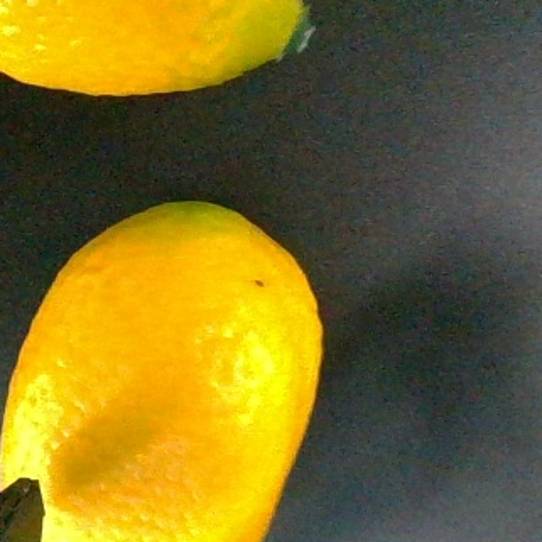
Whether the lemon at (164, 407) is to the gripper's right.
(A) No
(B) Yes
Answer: (A)
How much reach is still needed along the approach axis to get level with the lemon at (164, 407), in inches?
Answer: 0.5 inches
